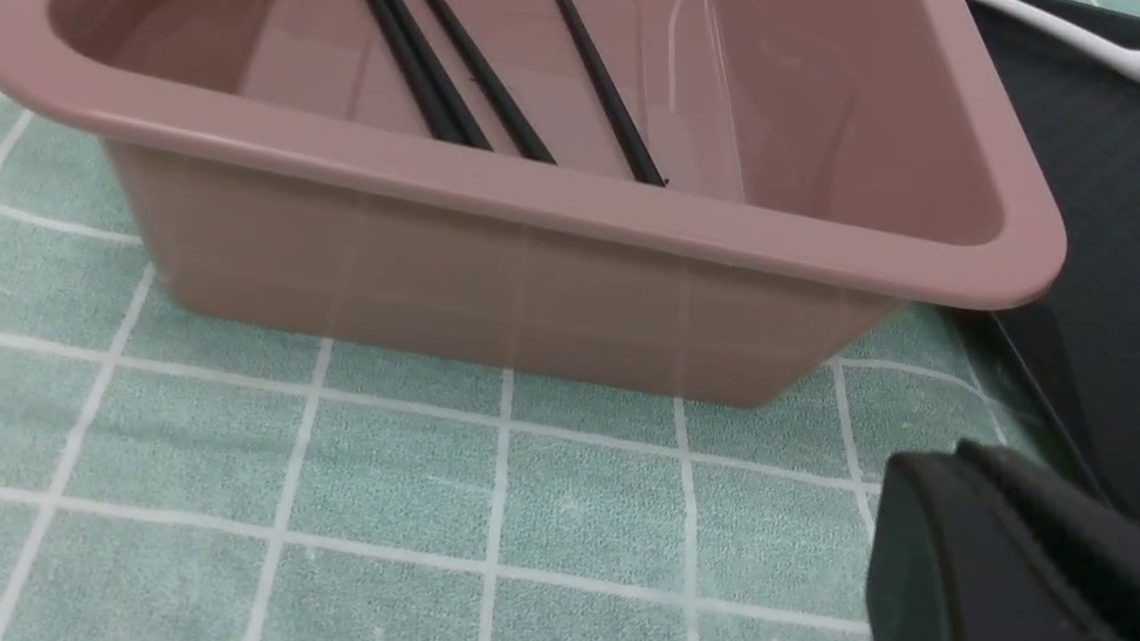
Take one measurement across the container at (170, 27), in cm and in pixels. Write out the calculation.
Physical size ≈ 21.1 cm
Edges: (53, 119), (1015, 119)
Size in pixels = 1015 - 53 = 962 px
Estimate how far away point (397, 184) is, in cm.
19.0
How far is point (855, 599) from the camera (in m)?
0.26
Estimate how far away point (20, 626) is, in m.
0.20
